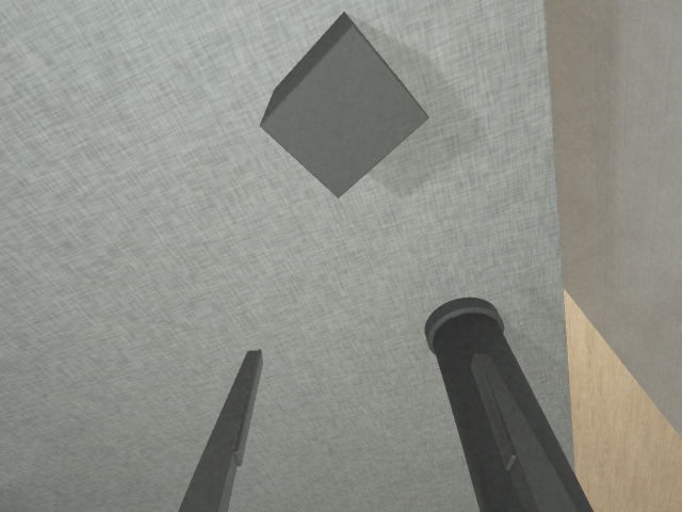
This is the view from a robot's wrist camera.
The box at pixel (341, 109) is at a depth of 0.241 metres.
Given the surface at (605, 240) and the surface at (123, 467), the farther one from the lens is the surface at (605, 240).
Going straight from the box at pixel (341, 109) to the surface at (181, 470) covers 0.647 metres.
